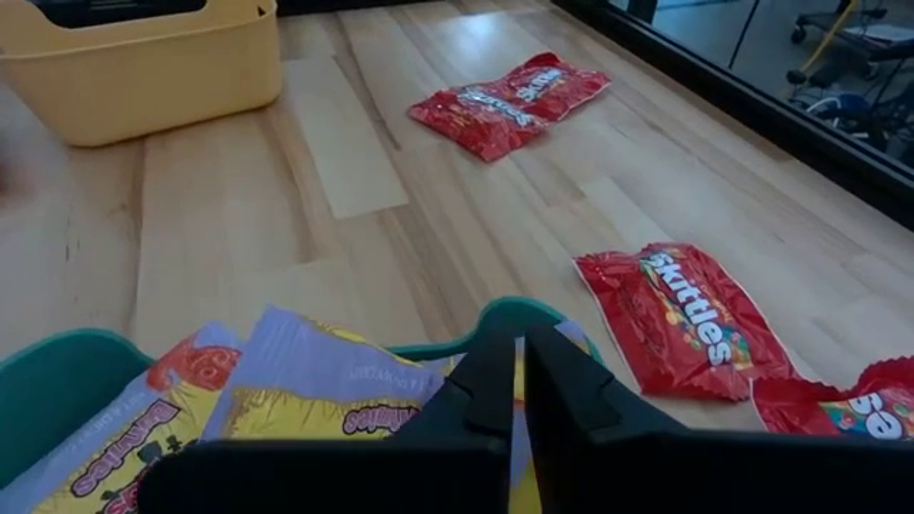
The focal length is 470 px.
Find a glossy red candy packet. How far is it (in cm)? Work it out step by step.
Position in the image: (700, 344)
Opposite edges: (647, 246), (728, 399)
Size in pixels = √((728 - 647)² + (399 - 246)²) = 173 px
True size ≈ 7.5 cm
Distance = focal length × true size / size in pixels = 470 × 7.5 / 173 = 20.4 cm
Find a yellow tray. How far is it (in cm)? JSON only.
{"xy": [119, 80], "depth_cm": 25.5}
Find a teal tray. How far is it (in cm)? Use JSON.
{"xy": [64, 377], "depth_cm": 12.0}
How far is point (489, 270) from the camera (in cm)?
22.2
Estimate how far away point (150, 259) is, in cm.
21.9
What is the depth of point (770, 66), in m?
2.404
